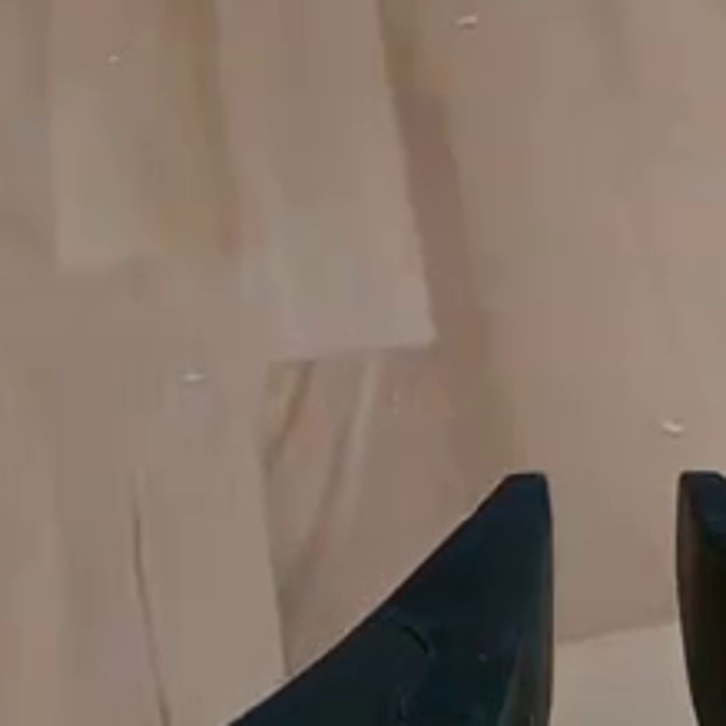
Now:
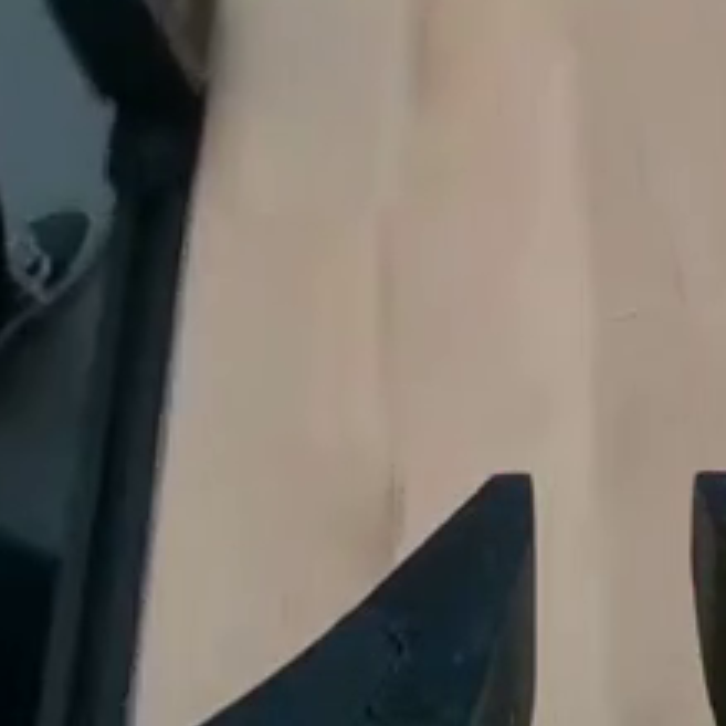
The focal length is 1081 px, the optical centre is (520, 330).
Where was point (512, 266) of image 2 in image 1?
out of view
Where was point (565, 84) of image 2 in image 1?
[46, 492]
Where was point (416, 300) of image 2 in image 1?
out of view
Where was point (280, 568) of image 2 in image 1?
out of view
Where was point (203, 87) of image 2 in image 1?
out of view
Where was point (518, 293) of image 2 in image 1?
out of view
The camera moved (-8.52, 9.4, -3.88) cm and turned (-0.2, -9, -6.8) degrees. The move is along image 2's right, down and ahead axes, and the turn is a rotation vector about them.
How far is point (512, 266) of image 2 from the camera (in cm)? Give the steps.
In image 1: out of view, so can't triangulate
Depth ≈ 27.6 cm
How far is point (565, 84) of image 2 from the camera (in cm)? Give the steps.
In image 1: (46, 492)
Lens distortion: small
Corrected for the turn = (46, 492) rotated by (0.2, 9, 6.8) degrees = (222, 435)
Shift in y = 435 - 84 = 351 px
Pixels from centre = 435 - 330 = 105 px
Depth = (focal length * move down - pixels from centre * move ahead) / shift = (1081 * 9.4 - 105 * (-3.88)) / 351 = (10161.4 - (-407.4)) / 351 = 10568.8 / 351 = 30.1 cm
